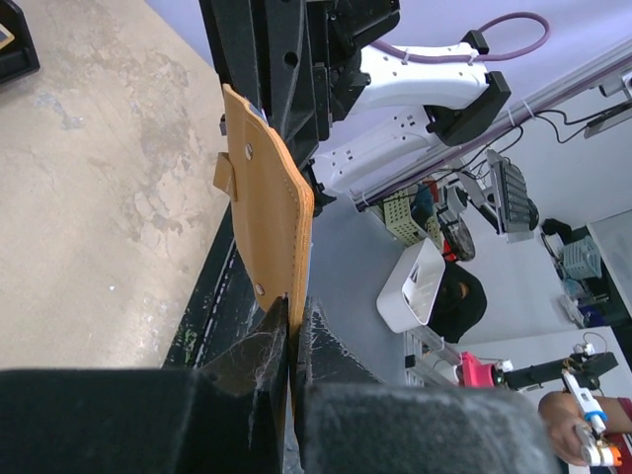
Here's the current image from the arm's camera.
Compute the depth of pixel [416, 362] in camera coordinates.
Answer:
About 35.4 inches.
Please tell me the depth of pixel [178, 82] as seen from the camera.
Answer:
About 27.3 inches.
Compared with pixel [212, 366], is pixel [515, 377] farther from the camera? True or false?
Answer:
True.
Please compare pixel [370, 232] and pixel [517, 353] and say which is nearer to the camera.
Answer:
Pixel [370, 232].
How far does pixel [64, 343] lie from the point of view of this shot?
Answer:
About 15.7 inches.
